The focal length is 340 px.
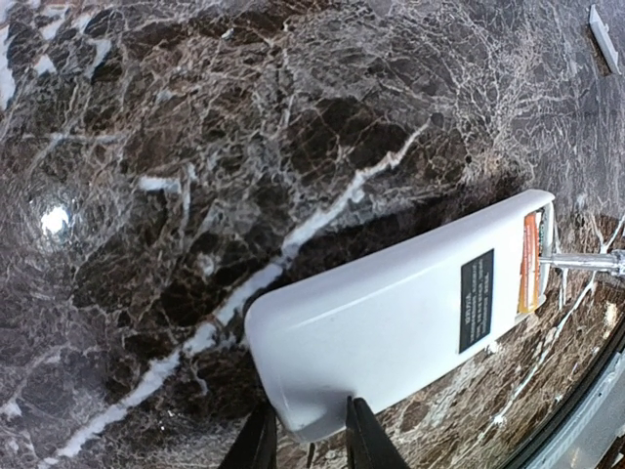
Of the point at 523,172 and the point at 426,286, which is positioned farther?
the point at 523,172

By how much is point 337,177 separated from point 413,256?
0.032m

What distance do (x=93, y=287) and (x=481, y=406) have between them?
0.186 m

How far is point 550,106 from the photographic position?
0.131m

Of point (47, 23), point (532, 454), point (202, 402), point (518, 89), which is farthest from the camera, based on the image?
point (532, 454)

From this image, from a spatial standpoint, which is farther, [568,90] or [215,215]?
[568,90]

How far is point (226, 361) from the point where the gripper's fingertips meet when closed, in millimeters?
31

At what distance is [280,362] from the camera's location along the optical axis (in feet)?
0.262

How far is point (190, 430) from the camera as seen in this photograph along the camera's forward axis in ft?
0.313

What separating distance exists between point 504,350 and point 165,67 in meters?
0.186

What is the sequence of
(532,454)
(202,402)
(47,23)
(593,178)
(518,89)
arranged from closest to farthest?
(47,23)
(202,402)
(518,89)
(593,178)
(532,454)

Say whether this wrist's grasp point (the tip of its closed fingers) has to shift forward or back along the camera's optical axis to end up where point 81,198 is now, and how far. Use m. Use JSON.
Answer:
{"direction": "back", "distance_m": 0.018}

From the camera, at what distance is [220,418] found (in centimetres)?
9.8

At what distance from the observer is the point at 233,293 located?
0.093 m

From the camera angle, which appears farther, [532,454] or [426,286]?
[532,454]

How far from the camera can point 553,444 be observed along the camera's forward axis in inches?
8.17

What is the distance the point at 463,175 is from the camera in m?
0.115

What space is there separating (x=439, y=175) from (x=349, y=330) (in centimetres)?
6.4

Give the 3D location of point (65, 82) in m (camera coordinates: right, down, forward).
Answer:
(-0.064, -0.041, 0.068)

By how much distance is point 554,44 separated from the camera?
0.128 meters

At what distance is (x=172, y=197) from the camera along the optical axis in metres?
0.083

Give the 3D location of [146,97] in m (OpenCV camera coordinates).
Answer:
(-0.041, -0.036, 0.076)

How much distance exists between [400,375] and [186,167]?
0.088 m

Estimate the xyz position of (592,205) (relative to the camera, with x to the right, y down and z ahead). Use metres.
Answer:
(0.186, -0.019, 0.160)

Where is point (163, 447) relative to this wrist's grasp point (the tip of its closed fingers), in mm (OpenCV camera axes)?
(-51, 19, 0)

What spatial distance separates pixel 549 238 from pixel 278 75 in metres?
0.125

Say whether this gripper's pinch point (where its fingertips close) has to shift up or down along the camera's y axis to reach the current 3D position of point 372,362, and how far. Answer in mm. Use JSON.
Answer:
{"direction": "up", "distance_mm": 18}
